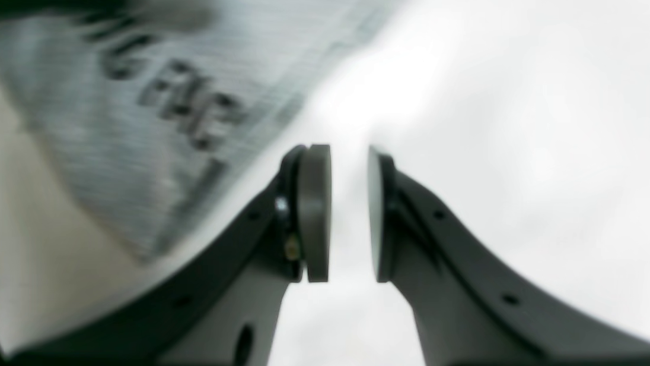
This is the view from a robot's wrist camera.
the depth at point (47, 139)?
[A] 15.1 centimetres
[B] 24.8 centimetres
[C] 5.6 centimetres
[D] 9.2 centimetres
[B]
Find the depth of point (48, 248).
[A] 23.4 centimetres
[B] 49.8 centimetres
[A]
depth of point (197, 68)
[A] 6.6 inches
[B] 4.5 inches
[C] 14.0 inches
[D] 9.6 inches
[D]
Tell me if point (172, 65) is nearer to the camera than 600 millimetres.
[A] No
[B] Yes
[B]
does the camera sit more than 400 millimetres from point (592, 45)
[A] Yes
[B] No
[B]
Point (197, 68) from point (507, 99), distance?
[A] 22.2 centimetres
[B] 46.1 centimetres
[A]
